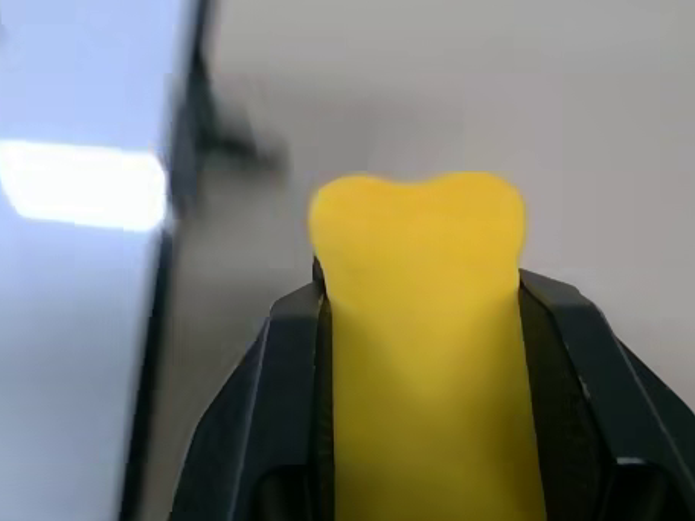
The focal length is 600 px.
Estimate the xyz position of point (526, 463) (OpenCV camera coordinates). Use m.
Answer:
(0.023, 0.027, 0.079)

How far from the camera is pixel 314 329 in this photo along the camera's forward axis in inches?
3.01

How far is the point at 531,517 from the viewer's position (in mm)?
76

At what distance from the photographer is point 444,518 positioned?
0.075 meters

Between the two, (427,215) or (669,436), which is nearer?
(669,436)

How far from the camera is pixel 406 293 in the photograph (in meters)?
0.088

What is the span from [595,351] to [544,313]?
10 millimetres

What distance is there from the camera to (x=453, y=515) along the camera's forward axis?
7.6 cm

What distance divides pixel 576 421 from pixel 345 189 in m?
0.047

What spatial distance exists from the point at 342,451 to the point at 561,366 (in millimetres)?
30

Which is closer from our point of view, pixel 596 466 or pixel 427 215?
pixel 596 466

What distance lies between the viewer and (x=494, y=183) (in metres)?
0.095

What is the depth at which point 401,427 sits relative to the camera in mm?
80

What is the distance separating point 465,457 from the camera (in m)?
0.078

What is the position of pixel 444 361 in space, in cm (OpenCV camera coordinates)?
(1.4, 1.4, 8.4)

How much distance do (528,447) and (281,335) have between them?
36mm

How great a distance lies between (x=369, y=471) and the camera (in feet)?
0.253

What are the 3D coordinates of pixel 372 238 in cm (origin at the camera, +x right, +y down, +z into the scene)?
(0.4, -0.3, 9.0)
